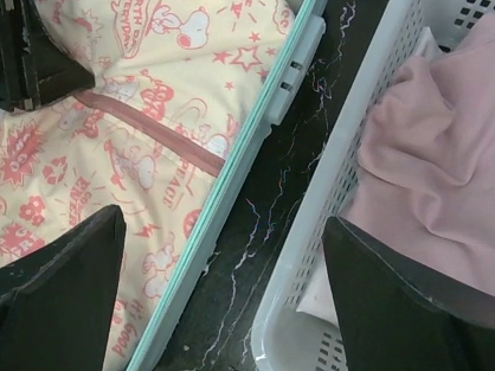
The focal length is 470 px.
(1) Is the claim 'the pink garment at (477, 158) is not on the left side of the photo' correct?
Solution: yes
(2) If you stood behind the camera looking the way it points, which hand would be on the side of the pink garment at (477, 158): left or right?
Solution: right
